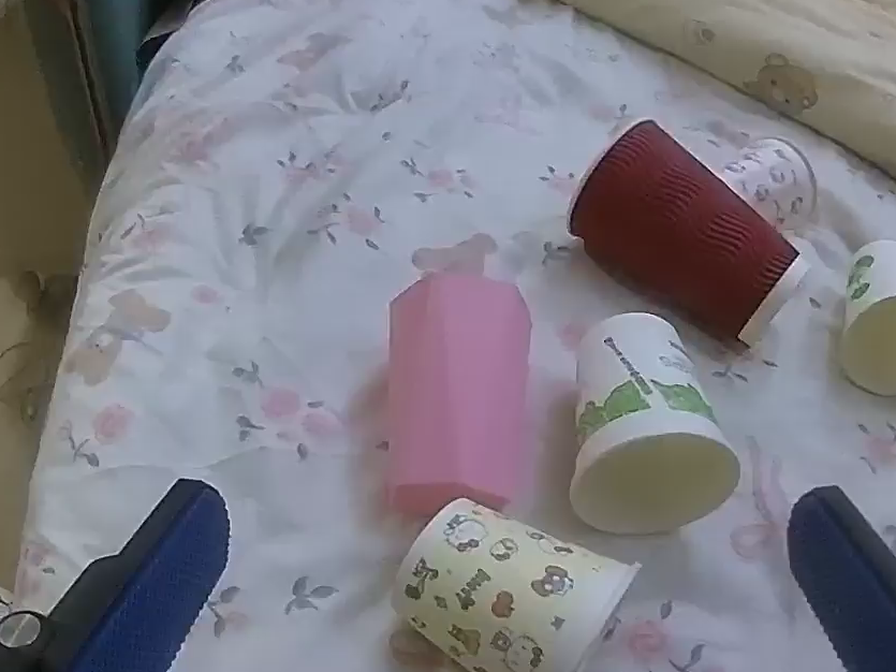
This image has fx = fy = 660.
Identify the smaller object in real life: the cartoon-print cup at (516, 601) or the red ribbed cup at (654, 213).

the cartoon-print cup

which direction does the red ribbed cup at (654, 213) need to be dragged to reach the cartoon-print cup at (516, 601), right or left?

left

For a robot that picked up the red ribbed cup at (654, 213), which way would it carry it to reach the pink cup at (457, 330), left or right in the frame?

left

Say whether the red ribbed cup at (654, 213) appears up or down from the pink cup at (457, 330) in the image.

up

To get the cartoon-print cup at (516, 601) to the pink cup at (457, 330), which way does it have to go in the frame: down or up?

up

